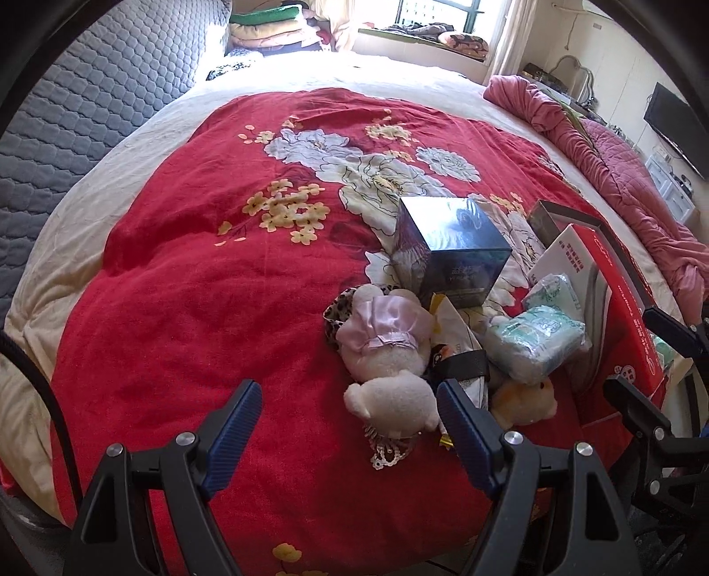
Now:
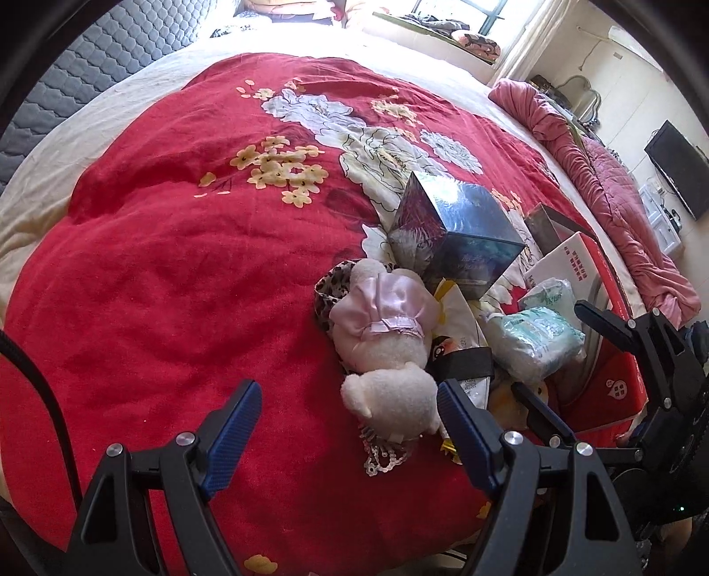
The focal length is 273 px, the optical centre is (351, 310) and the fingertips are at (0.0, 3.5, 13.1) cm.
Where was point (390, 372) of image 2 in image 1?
[385, 379]
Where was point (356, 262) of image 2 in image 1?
[357, 289]
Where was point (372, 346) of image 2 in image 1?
[370, 359]
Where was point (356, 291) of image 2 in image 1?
[355, 314]
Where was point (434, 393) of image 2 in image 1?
[427, 394]
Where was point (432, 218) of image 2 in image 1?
[419, 240]
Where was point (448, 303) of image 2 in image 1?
[441, 314]
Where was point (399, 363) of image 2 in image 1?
[394, 371]
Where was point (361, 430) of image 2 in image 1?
[365, 429]
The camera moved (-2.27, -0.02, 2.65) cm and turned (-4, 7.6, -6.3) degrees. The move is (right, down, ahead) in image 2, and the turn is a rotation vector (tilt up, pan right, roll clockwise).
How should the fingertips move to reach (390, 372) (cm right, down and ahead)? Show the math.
Match in image 1: (385, 379)
Lens distortion: small
Corrected for the turn = (385, 379) rotated by (4, -7.6, 6.3) degrees = (342, 360)
Parallax in x = 342 - 390 = -48 px
Pixels from centre = 342 - 351 = -9 px
Depth = (focal length * move right - pixels from centre * move ahead) / parallax = (273 * (-2.27) - (-9) * 2.65) / (-48) = (-619.71 - (-23.85)) / (-48) = -595.86 / (-48) = 12.4 cm
Right of the camera = (x - centre x) * depth / focal length = (390 - 351) * 12.4 / 273 = 1.8 cm
Down from the camera = (y - centre y) * depth / focal length = (372 - 310) * 12.4 / 273 = 2.8 cm
Offset = (right, down, depth) - fingertips = (1.8, 2.8, 12.4) - (0.0, 3.5, 13.1) = (1.8, -0.7, -0.7) cm
Would the fingertips close on that exact spot? yes
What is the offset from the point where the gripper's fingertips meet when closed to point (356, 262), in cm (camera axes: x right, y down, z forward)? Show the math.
Match in image 1: (357, 289)
Lens distortion: small
Corrected for the turn = (357, 289) rotated by (4, -7.6, 6.3) degrees = (324, 268)
Parallax in x = 324 - 356 = -32 px
Pixels from centre = 324 - 351 = -27 px
Depth = (focal length * move right - pixels from centre * move ahead) / parallax = (273 * (-2.27) - (-27) * 2.65) / (-32) = (-619.71 - (-71.55)) / (-32) = -548.16 / (-32) = 17.1 cm
Right of the camera = (x - centre x) * depth / focal length = (356 - 351) * 17.1 / 273 = 0.3 cm
Down from the camera = (y - centre y) * depth / focal length = (262 - 310) * 17.1 / 273 = -3.0 cm
Offset = (right, down, depth) - fingertips = (0.3, -3.0, 17.1) - (0.0, 3.5, 13.1) = (0.3, -6.5, 4.0) cm
Would the fingertips close on that exact spot? no
